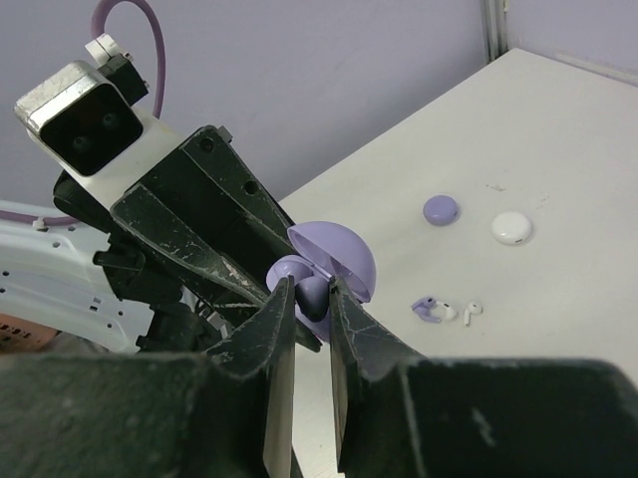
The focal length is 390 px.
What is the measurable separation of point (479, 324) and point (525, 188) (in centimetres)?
22.3

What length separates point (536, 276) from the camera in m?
0.476

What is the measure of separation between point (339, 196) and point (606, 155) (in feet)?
1.322

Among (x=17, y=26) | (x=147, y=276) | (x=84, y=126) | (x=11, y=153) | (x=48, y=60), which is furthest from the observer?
(x=11, y=153)

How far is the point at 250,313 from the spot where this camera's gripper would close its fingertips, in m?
0.069

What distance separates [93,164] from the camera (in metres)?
0.201

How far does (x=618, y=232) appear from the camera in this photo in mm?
467

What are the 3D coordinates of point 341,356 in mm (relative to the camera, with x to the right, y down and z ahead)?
(5, 26, 87)

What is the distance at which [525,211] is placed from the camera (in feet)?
1.758

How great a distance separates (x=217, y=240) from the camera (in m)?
0.218

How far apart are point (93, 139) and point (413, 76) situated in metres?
0.715

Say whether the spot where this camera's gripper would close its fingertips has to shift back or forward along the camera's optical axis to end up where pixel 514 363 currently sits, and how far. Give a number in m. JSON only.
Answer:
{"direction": "back", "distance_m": 0.115}

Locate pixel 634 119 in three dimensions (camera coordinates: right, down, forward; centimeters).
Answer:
(45.2, -17.3, 55.2)

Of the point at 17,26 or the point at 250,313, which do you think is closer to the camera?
the point at 250,313

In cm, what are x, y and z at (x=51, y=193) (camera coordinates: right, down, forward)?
(-44.5, -7.8, 64.0)

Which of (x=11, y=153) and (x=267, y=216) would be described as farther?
(x=11, y=153)

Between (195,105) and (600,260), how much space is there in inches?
24.69

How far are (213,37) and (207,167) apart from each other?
1.632 feet

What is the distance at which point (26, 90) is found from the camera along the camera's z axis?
21.37 inches

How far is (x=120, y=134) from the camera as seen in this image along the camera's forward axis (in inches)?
7.93

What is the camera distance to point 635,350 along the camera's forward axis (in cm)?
39.1

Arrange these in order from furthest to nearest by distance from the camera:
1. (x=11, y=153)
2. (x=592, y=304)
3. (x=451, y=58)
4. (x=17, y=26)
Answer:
(x=451, y=58) → (x=11, y=153) → (x=17, y=26) → (x=592, y=304)

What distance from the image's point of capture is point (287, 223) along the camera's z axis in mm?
194

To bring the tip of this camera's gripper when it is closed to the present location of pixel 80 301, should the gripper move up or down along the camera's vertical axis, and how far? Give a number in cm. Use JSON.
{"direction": "down", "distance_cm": 5.2}

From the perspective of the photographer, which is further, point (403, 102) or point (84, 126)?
point (403, 102)

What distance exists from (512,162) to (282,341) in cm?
60.8

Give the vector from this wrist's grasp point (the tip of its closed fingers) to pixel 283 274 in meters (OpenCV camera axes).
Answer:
(-0.013, -0.003, 0.011)
